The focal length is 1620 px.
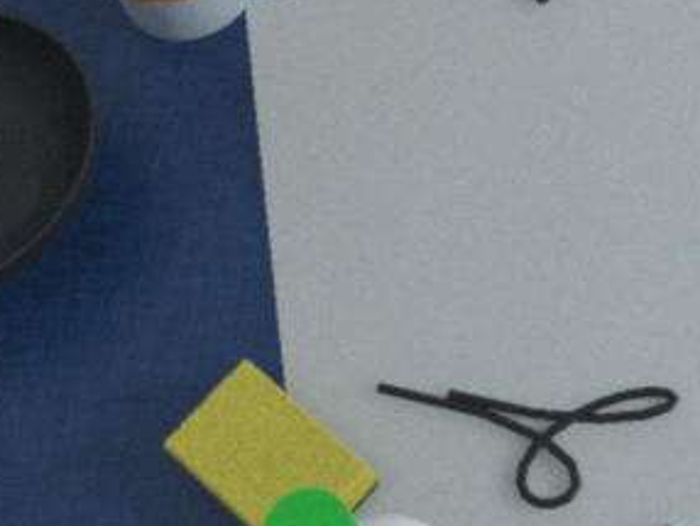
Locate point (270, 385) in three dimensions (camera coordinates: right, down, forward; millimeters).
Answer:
(-41, 64, 868)

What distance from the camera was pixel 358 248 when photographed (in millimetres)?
923

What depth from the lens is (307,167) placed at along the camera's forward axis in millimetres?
953

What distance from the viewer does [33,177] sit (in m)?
0.989

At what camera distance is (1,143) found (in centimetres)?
100.5

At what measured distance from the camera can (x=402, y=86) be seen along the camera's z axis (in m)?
0.961

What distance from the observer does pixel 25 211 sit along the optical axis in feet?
3.216

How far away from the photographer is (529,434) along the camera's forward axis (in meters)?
0.849

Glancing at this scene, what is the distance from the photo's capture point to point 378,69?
970mm

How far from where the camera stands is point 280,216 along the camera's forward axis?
94.3cm
